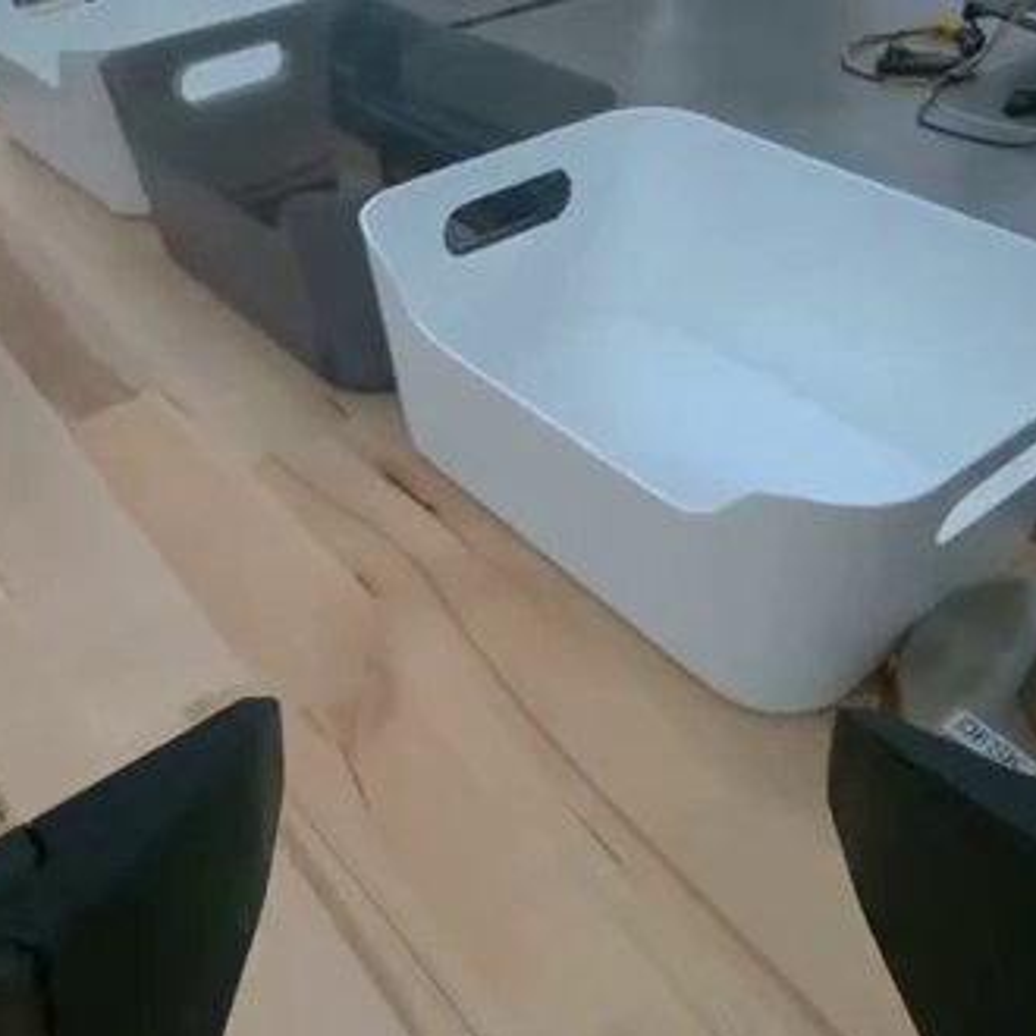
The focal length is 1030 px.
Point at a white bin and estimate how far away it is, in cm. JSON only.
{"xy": [751, 365], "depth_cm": 37.9}
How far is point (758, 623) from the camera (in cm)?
24.8
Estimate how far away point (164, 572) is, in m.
0.32
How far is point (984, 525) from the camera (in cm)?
25.2
